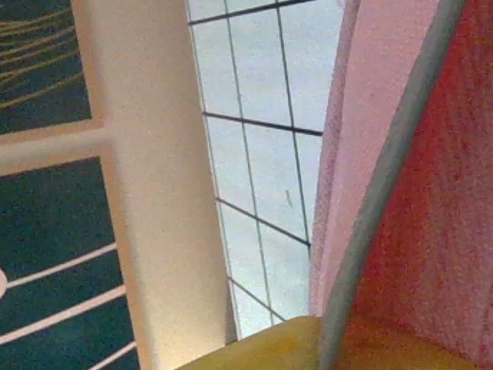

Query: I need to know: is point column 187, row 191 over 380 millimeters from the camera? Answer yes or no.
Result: yes
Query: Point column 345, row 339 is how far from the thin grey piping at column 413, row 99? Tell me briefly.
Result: Estimated: 37 millimeters.
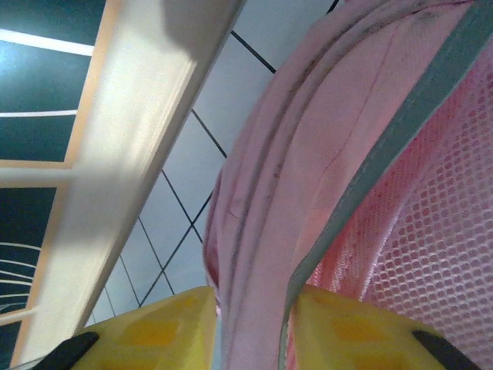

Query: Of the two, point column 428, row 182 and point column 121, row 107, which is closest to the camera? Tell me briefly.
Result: Point column 428, row 182, it seems.
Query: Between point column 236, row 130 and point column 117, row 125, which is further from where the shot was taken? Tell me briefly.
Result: Point column 117, row 125, by depth.
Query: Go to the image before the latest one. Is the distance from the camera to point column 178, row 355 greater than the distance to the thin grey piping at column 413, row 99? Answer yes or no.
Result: yes
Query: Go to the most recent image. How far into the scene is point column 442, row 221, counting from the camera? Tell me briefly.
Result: 106 millimeters from the camera.
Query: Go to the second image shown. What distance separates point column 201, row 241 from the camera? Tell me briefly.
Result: That's 363 millimeters.
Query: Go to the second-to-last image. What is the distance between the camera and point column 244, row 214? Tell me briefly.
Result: I'd say 602 millimeters.
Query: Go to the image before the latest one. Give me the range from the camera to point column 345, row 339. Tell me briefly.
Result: Maybe 81 millimeters.
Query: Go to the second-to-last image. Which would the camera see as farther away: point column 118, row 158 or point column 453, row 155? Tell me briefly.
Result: That's point column 118, row 158.
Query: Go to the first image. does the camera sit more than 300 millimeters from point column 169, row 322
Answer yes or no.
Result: yes
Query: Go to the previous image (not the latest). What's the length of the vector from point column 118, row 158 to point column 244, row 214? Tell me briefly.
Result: Just about 170 millimeters.
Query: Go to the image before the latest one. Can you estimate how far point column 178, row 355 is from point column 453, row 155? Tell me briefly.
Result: I get 706 millimeters.
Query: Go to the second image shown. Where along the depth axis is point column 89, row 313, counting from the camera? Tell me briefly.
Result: Its depth is about 633 millimeters.
